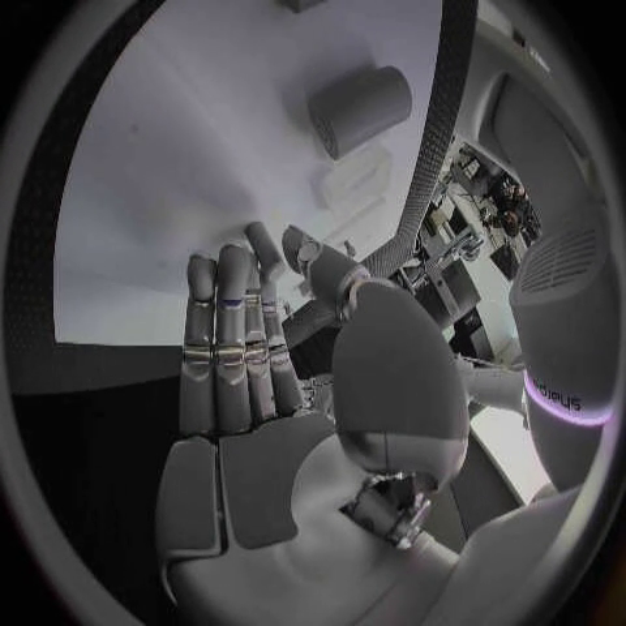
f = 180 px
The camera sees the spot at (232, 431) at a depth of 0.074 m.
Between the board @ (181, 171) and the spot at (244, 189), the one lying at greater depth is the spot at (244, 189).
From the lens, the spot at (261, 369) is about 0.095 m away.
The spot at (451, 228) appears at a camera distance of 1.269 m.
